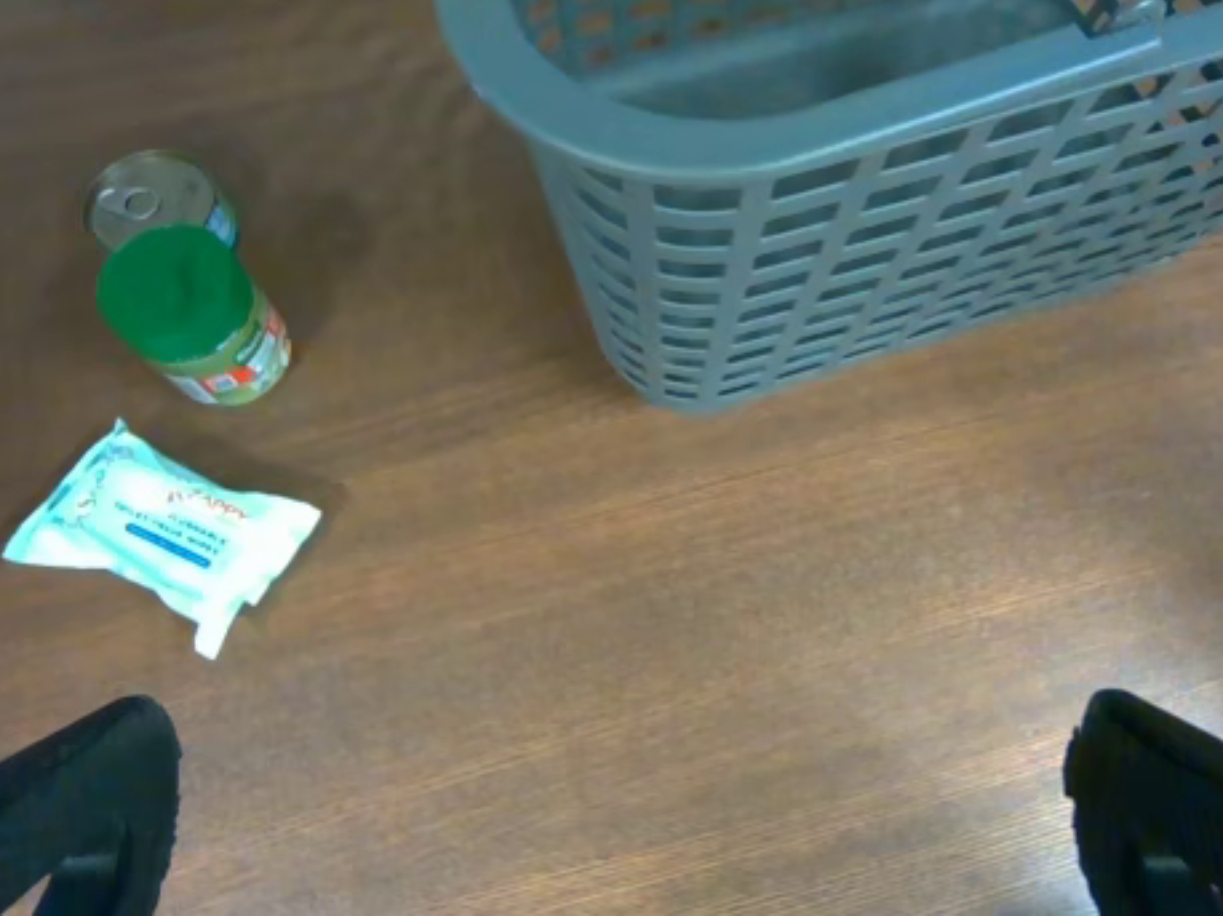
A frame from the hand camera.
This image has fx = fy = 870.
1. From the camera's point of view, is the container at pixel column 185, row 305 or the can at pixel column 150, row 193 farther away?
Of the can at pixel column 150, row 193 and the container at pixel column 185, row 305, the one farther from the camera is the can.
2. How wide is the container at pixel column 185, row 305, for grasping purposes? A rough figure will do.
The container at pixel column 185, row 305 is approximately 6 cm in width.
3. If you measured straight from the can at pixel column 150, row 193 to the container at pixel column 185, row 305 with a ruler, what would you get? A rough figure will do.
The can at pixel column 150, row 193 and the container at pixel column 185, row 305 are 13 cm apart.
